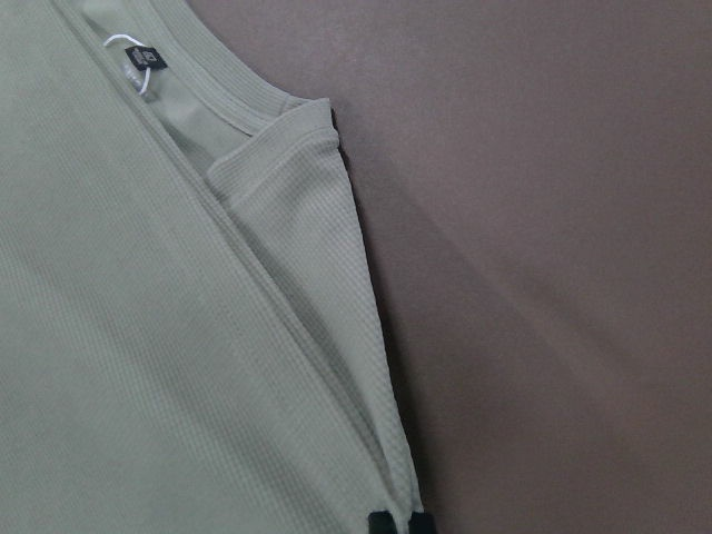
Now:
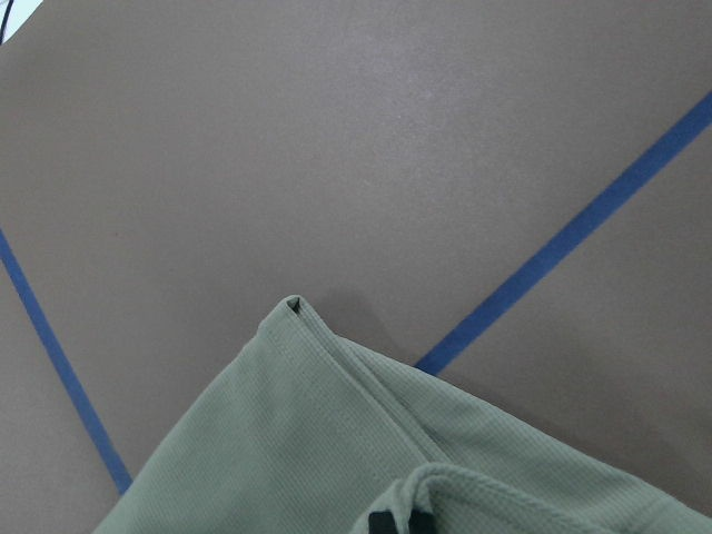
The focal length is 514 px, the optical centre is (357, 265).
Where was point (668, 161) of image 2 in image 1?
out of view
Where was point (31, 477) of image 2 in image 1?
out of view
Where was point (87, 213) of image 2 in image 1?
out of view
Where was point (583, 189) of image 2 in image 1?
out of view
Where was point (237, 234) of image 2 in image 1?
out of view
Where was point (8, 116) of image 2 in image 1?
out of view
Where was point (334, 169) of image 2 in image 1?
out of view
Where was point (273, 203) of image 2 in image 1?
out of view
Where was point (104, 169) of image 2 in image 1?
out of view
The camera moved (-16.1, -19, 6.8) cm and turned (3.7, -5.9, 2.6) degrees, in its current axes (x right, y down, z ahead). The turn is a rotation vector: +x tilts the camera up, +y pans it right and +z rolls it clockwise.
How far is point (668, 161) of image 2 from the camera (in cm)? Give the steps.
Match in image 1: out of view, so can't triangulate
Depth ≈ 22.2 cm
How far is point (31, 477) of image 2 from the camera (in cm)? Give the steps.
Match in image 1: out of view, so can't triangulate
Depth ≈ 29.4 cm
